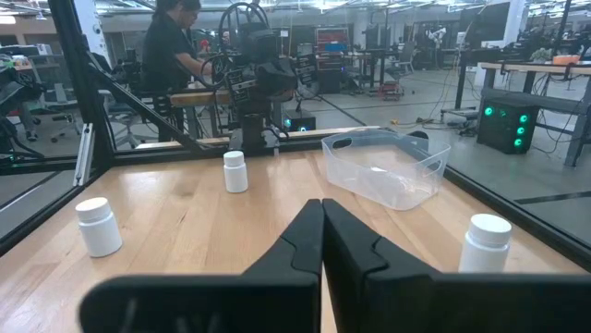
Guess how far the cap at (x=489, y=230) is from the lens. I'd estimate 29.8 cm.
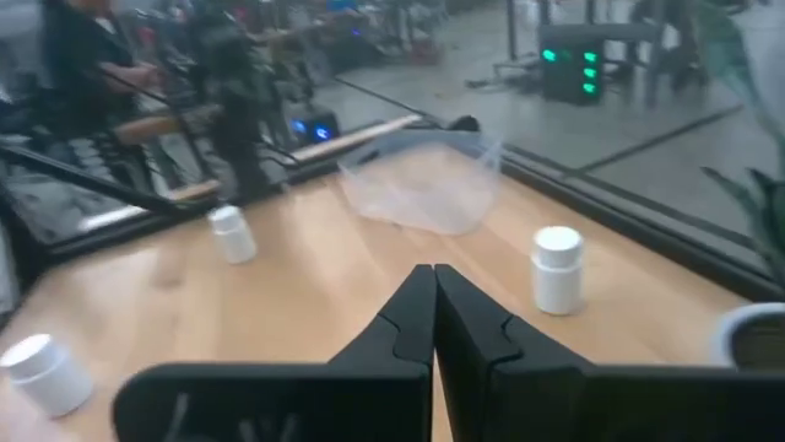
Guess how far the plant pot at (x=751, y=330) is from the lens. I'd estimate 21.8 cm.
